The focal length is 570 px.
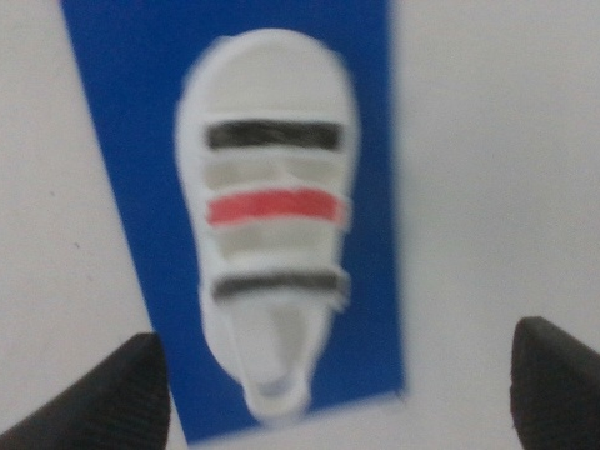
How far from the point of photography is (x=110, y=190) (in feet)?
0.648

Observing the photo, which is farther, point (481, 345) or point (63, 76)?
point (481, 345)

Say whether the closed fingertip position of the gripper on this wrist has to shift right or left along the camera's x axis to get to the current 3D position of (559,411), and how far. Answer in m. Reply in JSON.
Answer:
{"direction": "right", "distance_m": 0.036}

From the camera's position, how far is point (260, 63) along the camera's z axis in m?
0.180

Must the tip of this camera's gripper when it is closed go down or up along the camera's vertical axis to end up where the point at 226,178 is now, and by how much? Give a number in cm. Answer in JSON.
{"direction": "up", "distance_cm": 4.6}

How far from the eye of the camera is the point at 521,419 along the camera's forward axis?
0.374 feet

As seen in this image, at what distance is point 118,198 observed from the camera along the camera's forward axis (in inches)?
7.74

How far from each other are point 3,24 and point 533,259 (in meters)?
0.215

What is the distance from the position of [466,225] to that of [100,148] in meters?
0.141

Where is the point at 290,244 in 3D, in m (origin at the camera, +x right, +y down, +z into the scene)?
(-0.003, 0.007, 0.190)

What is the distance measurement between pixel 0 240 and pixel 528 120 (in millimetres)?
194

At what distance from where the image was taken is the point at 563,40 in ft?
0.660

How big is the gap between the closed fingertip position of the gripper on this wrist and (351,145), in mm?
99

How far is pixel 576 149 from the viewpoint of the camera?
0.224m

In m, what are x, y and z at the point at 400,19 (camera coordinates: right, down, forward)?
(0.033, -0.068, 0.186)

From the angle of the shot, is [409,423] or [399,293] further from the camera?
[409,423]

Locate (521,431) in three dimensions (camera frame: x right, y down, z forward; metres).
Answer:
(0.045, 0.042, 0.114)

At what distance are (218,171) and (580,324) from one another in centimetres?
19.0

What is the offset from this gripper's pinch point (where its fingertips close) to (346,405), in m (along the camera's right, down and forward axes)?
(0.011, 0.049, 0.131)

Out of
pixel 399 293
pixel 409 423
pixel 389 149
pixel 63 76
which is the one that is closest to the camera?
pixel 63 76

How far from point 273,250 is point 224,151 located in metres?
0.036

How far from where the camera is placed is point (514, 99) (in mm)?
207

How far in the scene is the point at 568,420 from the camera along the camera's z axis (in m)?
0.095

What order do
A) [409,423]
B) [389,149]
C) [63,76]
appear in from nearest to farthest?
[63,76] → [389,149] → [409,423]

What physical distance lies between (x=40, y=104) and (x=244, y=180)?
0.067 m

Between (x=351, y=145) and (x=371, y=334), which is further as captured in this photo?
(x=371, y=334)

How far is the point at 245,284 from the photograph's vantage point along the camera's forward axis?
7.41 inches
